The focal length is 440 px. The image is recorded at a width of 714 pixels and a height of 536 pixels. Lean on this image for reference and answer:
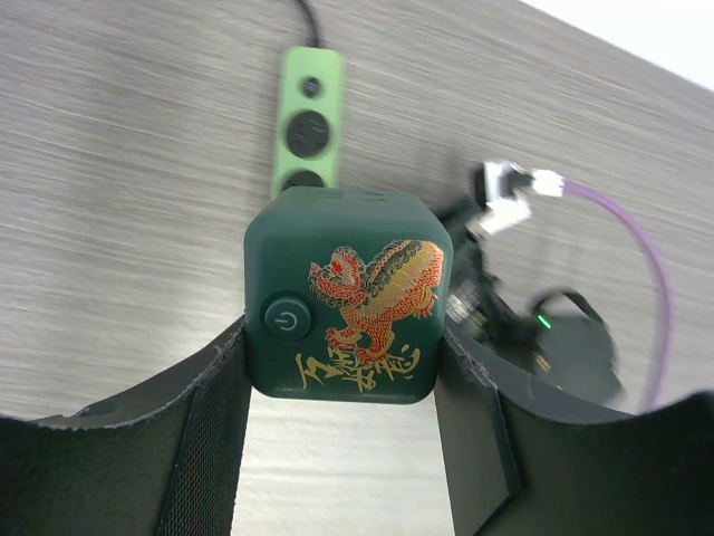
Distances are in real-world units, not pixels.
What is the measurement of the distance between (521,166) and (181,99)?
1.031ft

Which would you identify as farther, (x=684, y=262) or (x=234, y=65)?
(x=684, y=262)

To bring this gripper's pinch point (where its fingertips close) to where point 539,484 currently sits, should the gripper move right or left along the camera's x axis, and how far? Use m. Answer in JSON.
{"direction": "right", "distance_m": 0.030}

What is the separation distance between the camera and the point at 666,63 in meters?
0.47

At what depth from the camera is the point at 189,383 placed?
8.8 cm

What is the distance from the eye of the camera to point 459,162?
1.348ft

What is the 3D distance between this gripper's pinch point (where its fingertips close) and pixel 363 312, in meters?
0.03

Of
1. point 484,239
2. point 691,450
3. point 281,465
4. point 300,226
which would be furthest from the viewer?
point 484,239

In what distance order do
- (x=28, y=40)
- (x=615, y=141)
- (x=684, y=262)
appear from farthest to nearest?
1. (x=684, y=262)
2. (x=615, y=141)
3. (x=28, y=40)

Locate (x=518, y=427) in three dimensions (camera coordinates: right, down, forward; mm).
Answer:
(26, 26, 72)

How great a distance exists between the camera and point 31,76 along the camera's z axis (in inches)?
12.15

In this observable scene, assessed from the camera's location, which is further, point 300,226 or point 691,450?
point 300,226

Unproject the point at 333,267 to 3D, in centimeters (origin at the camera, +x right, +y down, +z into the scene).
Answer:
(-0.7, -0.1, 11.7)

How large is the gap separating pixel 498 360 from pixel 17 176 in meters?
0.36

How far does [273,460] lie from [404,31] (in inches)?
15.55

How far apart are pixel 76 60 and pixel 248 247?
30.3 cm

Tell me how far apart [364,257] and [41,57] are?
333 millimetres

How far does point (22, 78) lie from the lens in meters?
0.31

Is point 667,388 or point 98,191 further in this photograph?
point 667,388

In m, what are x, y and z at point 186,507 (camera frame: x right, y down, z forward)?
(-0.031, 0.043, 0.079)

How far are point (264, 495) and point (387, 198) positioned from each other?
340 millimetres

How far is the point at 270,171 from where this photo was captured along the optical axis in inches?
14.25

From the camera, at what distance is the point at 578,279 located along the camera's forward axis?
1.518 ft

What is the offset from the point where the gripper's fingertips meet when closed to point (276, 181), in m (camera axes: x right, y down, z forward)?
(-0.062, -0.089, 0.198)

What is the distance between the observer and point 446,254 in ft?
0.39

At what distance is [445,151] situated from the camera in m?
0.41

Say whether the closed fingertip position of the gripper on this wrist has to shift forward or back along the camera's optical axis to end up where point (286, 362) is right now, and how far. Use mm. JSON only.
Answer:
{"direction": "back", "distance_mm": 27}
